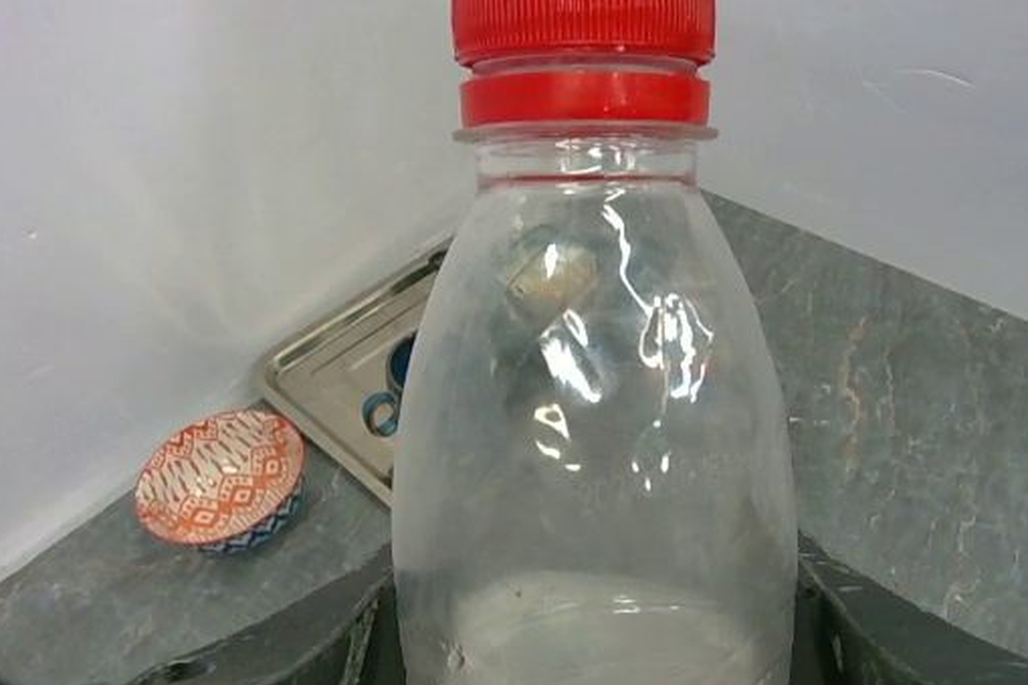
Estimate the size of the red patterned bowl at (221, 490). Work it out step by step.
Actual size ≈ 12.0 cm
Opposite edges: (138, 481), (301, 481)
Apparent size = 301 - 138 = 163 px
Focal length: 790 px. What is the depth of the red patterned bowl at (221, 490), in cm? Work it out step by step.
Depth = focal length × actual size / apparent size = 790 × 12.0 / 163 = 58.2 cm
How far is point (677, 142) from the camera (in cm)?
9.3
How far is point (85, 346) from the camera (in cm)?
57.5
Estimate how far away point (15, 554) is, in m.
0.580
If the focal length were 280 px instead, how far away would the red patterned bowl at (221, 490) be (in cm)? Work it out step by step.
Depth = focal length × actual size / apparent size = 280 × 12.0 / 163 = 20.6 cm
